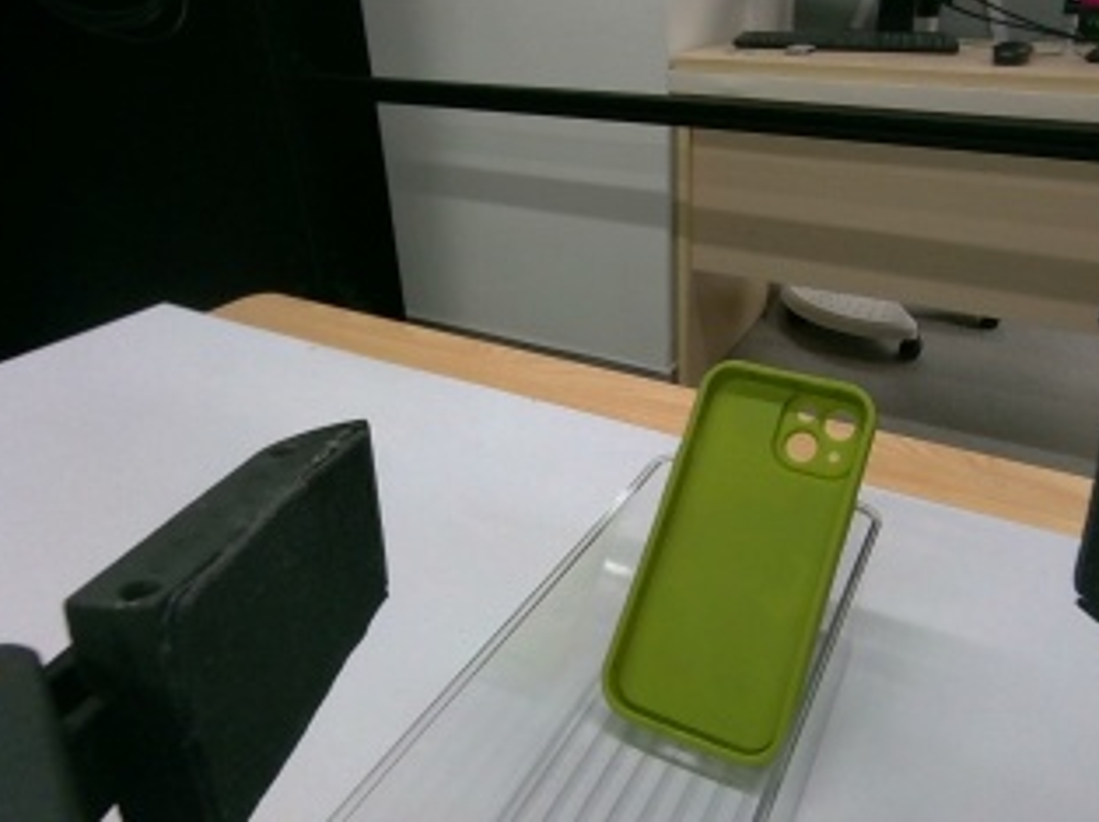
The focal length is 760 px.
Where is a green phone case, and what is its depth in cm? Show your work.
Location: (726, 603)
Opposite edges: (681, 741), (809, 378)
Size in the image = √((809 − 681)² + (741 − 378)²) = 385 px
True size ≈ 15.2 cm
Distance = focal length × true size ÷ size in the image = 760 × 15.2 ÷ 385 = 30.0 cm
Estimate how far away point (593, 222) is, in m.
1.63
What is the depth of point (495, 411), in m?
0.52
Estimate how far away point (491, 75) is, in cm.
153.7
